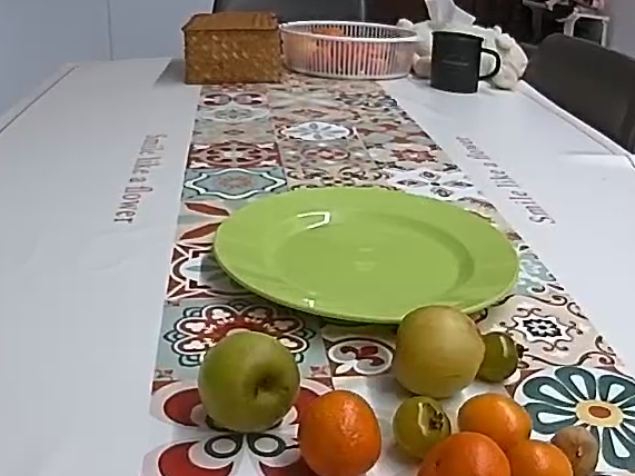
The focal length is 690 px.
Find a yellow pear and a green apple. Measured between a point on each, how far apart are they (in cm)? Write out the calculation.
Yellow pear: pixel (439, 351), depth ~ 33.4 cm
Green apple: pixel (250, 379), depth ~ 31.6 cm
Gap across the image ~ 9.7 cm
Depth gap = 33.4 - 31.6 = 1.8 cm
Total distance = sqrt(gap across the image**2 + depth gap**2) = sqrt(9.7**2 + 1.8**2) = 9.9 cm
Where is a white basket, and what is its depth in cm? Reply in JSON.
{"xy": [347, 46], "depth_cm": 105.1}
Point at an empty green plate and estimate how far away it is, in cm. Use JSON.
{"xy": [367, 251], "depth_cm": 50.0}
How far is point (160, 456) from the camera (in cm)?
32.7
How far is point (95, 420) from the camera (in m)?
0.35
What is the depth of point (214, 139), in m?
0.78
